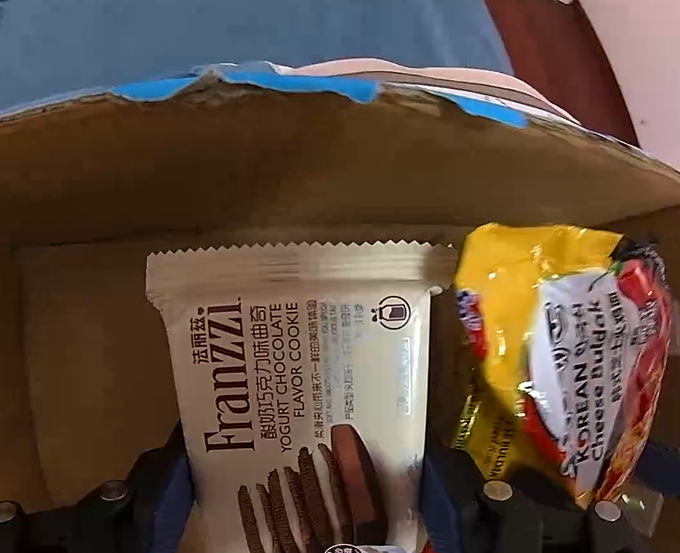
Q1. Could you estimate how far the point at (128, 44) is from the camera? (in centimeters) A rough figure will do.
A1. 50 cm

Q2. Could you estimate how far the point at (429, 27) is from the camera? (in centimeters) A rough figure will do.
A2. 61 cm

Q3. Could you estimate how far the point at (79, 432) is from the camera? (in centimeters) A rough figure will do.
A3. 13 cm

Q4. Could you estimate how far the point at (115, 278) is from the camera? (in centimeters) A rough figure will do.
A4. 14 cm

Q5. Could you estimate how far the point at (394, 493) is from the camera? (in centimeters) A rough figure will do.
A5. 9 cm

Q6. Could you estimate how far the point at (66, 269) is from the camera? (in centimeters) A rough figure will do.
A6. 14 cm

